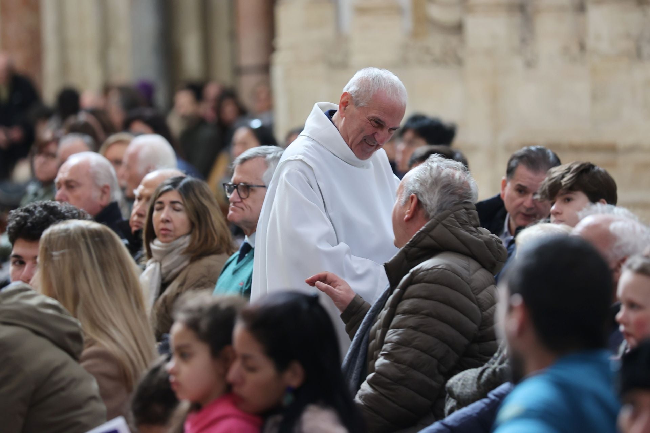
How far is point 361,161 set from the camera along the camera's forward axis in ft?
32.7

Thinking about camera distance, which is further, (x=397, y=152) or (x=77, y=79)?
(x=77, y=79)

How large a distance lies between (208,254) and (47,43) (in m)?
18.9

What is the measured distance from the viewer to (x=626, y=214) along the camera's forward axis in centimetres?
771

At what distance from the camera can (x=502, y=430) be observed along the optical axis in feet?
14.0

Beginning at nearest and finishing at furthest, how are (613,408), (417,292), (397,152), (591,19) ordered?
(613,408) < (417,292) < (397,152) < (591,19)

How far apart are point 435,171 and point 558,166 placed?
74.3 inches

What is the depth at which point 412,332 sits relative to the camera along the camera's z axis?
7.19 metres

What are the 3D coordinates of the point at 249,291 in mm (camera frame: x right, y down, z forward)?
(-363, 363, 9781)

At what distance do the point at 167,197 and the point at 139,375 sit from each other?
332 cm

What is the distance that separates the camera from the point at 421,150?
39.4ft

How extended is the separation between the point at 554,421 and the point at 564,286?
0.34m

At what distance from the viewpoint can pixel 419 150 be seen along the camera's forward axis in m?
12.0

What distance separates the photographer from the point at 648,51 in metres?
17.2

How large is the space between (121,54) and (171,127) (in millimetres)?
2895

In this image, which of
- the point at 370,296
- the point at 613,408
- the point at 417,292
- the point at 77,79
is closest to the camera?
the point at 613,408

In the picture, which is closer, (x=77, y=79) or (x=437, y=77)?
(x=437, y=77)

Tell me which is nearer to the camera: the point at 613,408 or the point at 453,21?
the point at 613,408

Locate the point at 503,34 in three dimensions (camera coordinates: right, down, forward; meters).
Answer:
(1.58, -1.61, 17.91)

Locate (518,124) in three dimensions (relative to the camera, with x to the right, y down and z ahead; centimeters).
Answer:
(171, -81, 1786)

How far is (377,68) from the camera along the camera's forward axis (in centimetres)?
956

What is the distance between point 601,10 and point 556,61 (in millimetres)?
655

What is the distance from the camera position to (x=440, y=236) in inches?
301
